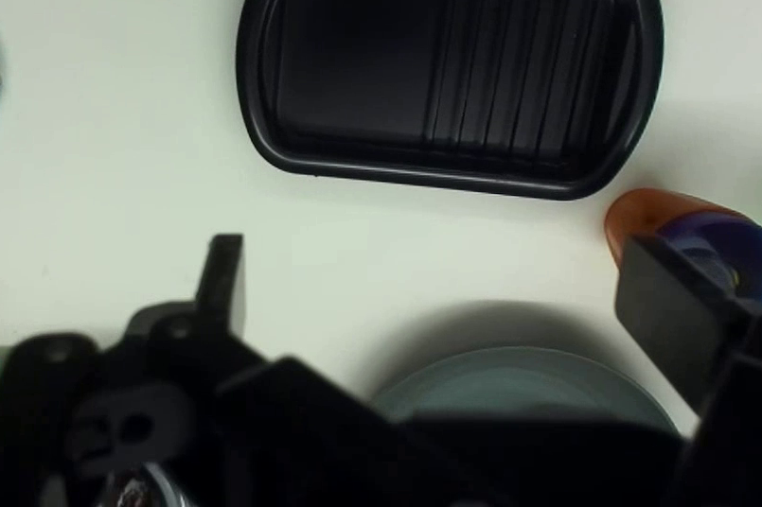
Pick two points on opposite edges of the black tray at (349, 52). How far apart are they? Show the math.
Actual size ≈ 25.7 cm
Edges: (237, 45), (659, 83)
Size in pixels = √((659 - 237)² + (83 - 45)²) = 424 px
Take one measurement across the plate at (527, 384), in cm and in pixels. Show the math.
Actual size ≈ 16.5 cm
Edges: (398, 380), (646, 391)
Size in pixels = √((646 - 398)² + (391 - 380)²) = 248 px
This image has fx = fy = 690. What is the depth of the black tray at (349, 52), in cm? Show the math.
Distance from the camera = focal length · actual size / size in pixels = 690 · 25.7 / 424 = 41.8 cm
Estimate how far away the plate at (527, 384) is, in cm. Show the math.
Distance from the camera = focal length · actual size / size in pixels = 690 · 16.5 / 248 = 45.9 cm
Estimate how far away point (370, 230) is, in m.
0.489
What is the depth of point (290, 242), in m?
0.496
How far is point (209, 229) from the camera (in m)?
0.498
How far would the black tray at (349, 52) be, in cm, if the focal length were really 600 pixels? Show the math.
Distance from the camera = focal length · actual size / size in pixels = 600 · 25.7 / 424 = 36.4 cm
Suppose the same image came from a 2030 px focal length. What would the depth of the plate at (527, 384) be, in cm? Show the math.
Distance from the camera = focal length · actual size / size in pixels = 2030 · 16.5 / 248 = 135.1 cm
